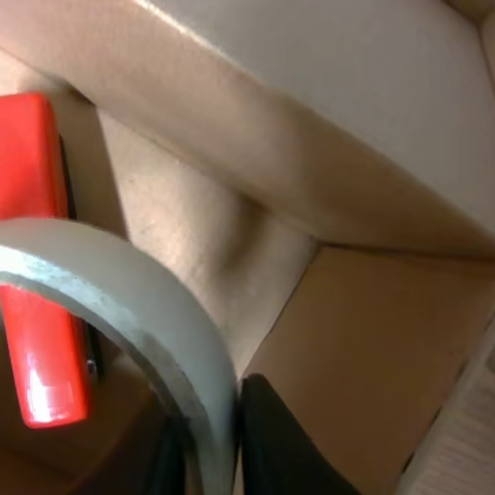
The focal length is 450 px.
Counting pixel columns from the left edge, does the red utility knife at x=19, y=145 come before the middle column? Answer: yes
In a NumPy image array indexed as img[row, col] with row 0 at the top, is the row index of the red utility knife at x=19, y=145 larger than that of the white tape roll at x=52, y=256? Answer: no
